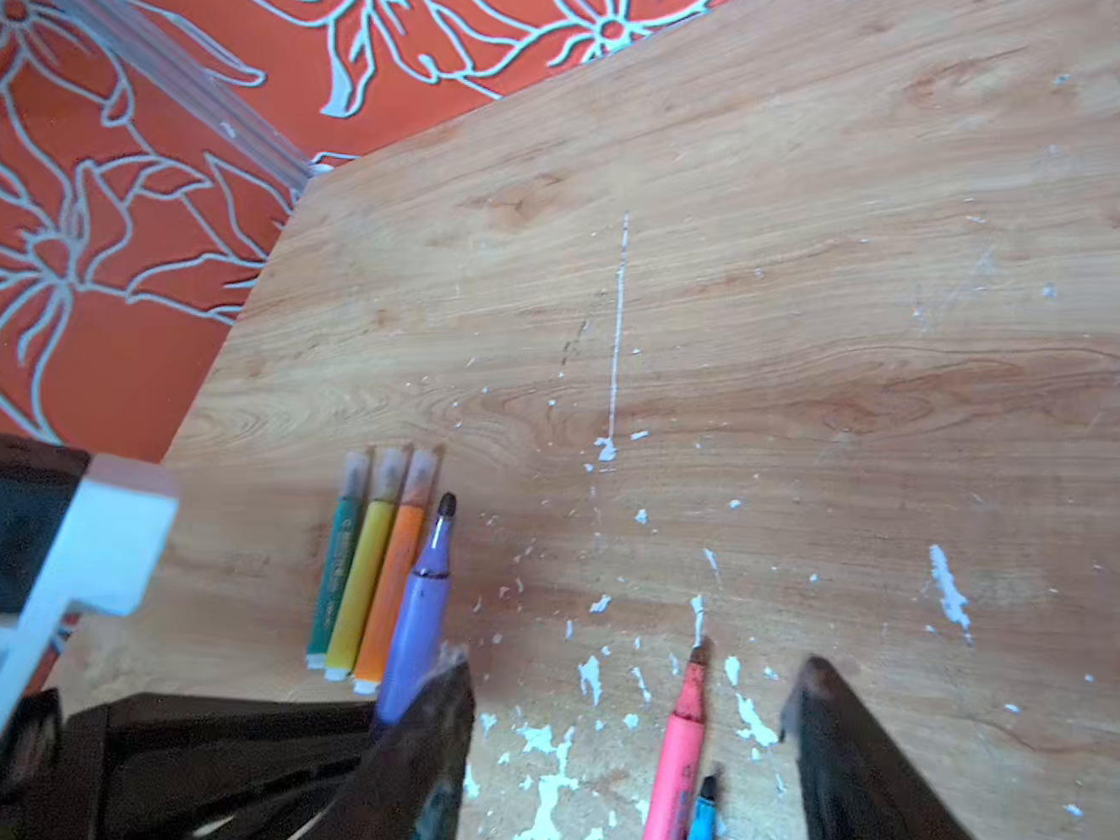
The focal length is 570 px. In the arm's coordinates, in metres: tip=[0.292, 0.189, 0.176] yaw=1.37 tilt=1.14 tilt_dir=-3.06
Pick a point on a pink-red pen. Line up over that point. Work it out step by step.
Pink-red pen: at (679, 742)
Where the gripper would land: (847, 733)
Gap right in the picture ≈ -0.063 m
Gap up in the picture ≈ -0.002 m
Picture right, in the arm's axes = (cos(yaw), sin(yaw)) = (cos(1.37), sin(1.37)) = (0.199, 0.980)
Picture up, in the arm's axes = (-sin(yaw), cos(yaw)) = (-0.980, 0.199)
Move = gap right · picture right + gap up · picture up = -0.063 · (0.199, 0.980) + (-0.002) · (-0.980, 0.199) = (-0.011, -0.062) m
Goal = tip + move = (0.292, 0.189) + (-0.011, -0.062) = (0.281, 0.127) m
Length of the move = √((-0.011)² + (-0.062)²) = 0.063 m
Lined up to begin with (within 0.02 m)? 0.063 ≥ 0.02, so no
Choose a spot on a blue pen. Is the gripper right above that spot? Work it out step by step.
Blue pen: at (699, 830)
Where the gripper would land: (847, 733)
Gap right in the picture ≈ -0.057 m
Gap up in the picture ≈ -0.027 m
Picture right, in the arm's axes = (cos(yaw), sin(yaw)) = (cos(1.37), sin(1.37)) = (0.199, 0.980)
Picture up, in the arm's axes = (-sin(yaw), cos(yaw)) = (-0.980, 0.199)
Move = gap right · picture right + gap up · picture up = -0.057 · (0.199, 0.980) + (-0.027) · (-0.980, 0.199) = (0.015, -0.061) m
Goal = tip + move = (0.292, 0.189) + (0.015, -0.061) = (0.307, 0.128) m
Length of the move = √(0.015² + (-0.061)²) = 0.063 m
Lined up (within 0.02 m)? 0.063 ≥ 0.02, so no
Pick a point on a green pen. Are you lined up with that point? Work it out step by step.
Green pen: at (334, 575)
Where the gripper would land: (847, 733)
Gap right in the picture ≈ -0.304 m
Gap up in the picture ≈ 0.090 m
Picture right, in the arm's axes = (cos(yaw), sin(yaw)) = (cos(1.37), sin(1.37)) = (0.199, 0.980)
Picture up, in the arm's axes = (-sin(yaw), cos(yaw)) = (-0.980, 0.199)
Move = gap right · picture right + gap up · picture up = -0.304 · (0.199, 0.980) + 0.090 · (-0.980, 0.199) = (-0.149, -0.280) m
Goal = tip + move = (0.292, 0.189) + (-0.149, -0.280) = (0.143, -0.091) m
Length of the move = √((-0.149)² + (-0.280)²) = 0.317 m
Lined up (within 0.02 m)? 0.317 ≥ 0.02, so no
